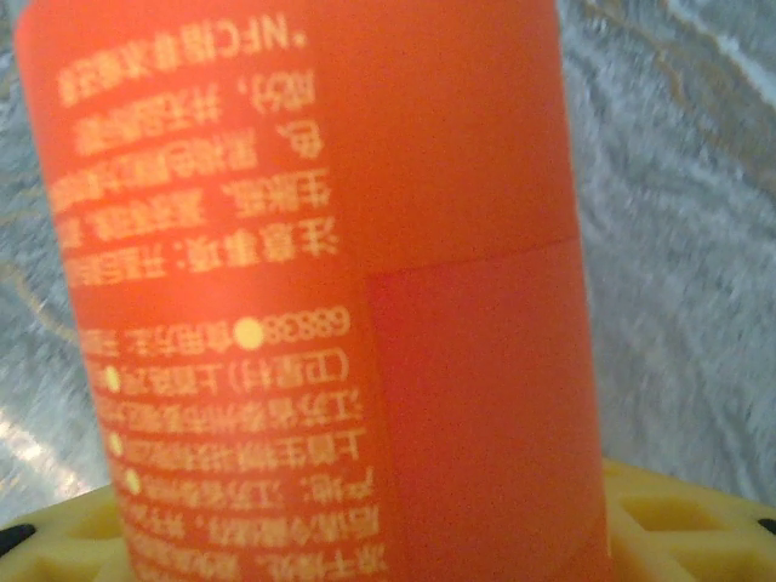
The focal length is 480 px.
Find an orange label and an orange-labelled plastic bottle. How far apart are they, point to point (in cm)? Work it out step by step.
Orange label: at (216, 287), depth ~ 4.4 cm
Orange-labelled plastic bottle: at (311, 199), depth ~ 4.4 cm
Gap in the image plane ~ 1.2 cm
Depth gap = 4.4 - 4.4 = 0.0 cm
Straight-line distance = sqrt(gap in the image plane**2 + depth gap**2) = sqrt(1.2**2 + 0.0**2) = 1.2 cm
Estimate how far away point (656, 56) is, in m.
0.09
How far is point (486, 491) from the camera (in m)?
0.05
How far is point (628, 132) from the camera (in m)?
0.09
